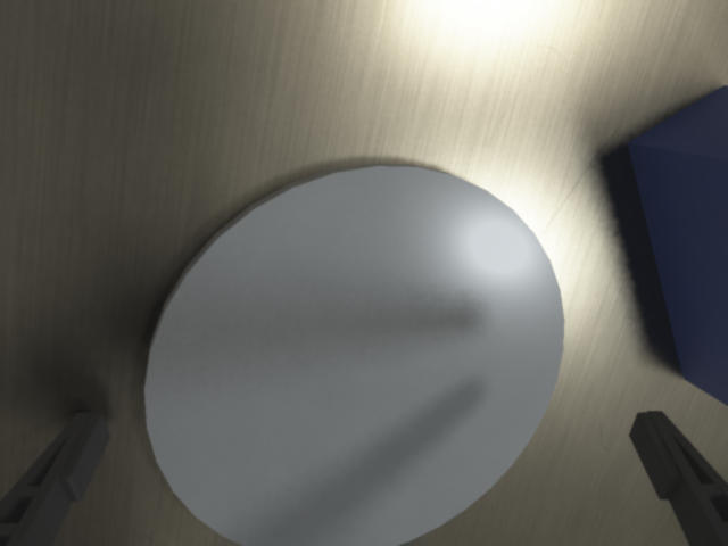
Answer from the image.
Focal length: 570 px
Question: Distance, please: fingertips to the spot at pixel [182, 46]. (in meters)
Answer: 0.081

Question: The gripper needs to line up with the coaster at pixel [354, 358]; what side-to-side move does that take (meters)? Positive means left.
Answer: 0.003

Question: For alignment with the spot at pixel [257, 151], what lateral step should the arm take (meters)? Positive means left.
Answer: 0.022

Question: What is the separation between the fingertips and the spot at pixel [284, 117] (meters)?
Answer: 0.065

